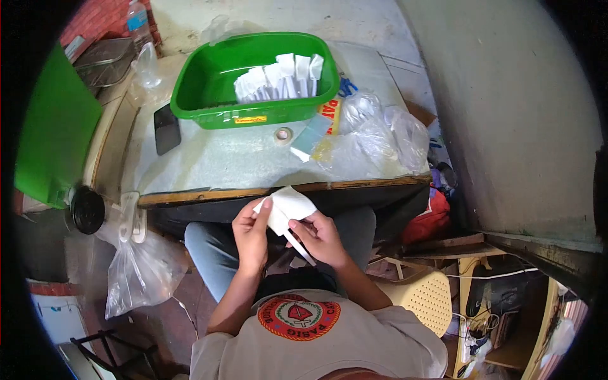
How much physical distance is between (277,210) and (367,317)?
0.246 m

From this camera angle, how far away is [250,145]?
0.438 metres

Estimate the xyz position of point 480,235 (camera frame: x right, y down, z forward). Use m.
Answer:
(0.765, 0.188, 0.621)

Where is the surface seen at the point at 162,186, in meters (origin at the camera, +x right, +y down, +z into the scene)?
(-0.378, -0.022, 0.382)

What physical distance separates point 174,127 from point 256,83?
268 mm

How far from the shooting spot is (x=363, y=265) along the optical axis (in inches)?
23.54

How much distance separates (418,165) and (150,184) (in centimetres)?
70.3

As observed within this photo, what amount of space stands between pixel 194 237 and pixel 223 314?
0.958 ft

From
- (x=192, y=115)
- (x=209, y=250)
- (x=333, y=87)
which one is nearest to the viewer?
(x=192, y=115)

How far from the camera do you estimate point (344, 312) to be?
282 mm

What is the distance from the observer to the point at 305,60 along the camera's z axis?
0.396 meters

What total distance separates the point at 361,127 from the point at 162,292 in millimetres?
790

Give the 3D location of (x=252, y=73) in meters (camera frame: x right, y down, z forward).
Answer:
(-0.151, -0.308, 0.405)

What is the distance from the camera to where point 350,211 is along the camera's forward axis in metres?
0.603

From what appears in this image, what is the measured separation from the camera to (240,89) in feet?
1.402

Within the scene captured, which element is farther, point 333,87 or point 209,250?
point 209,250

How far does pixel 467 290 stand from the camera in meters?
0.629

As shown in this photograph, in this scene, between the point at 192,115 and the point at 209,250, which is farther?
the point at 209,250

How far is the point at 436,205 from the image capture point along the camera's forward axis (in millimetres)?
1056

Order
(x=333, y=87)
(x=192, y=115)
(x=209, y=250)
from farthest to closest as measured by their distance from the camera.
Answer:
(x=209, y=250) → (x=333, y=87) → (x=192, y=115)

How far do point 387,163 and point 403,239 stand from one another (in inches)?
36.26

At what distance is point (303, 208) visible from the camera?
346 mm
